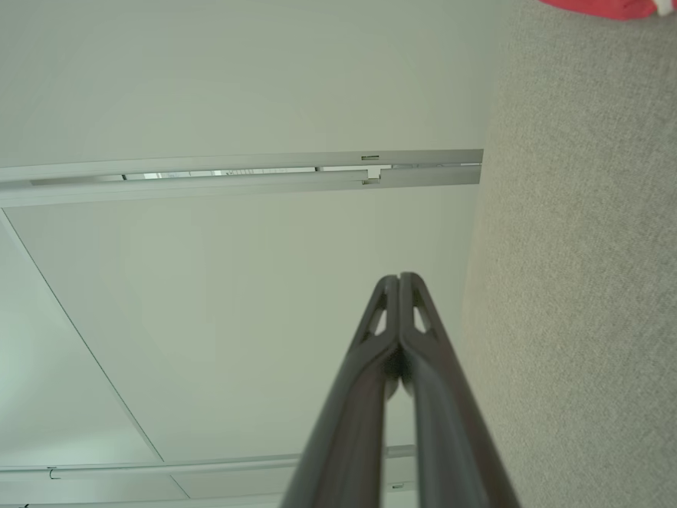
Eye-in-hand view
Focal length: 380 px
please estimate depth for the spot at [308, 296] Somewhere near 88.9 cm.
please estimate depth for the spot at [202, 181] Somewhere near 75.6 cm.
please estimate depth for the spot at [521, 475] Somewhere near 30.5 cm.
please estimate depth for the spot at [138, 366] Somewhere near 101.9 cm.
please estimate depth for the spot at [136, 96] Somewhere near 69.9 cm.
please estimate depth for the spot at [234, 404] Somewhere near 108.7 cm.
Camera distance of the spot at [73, 463]? About 125.8 cm from the camera.
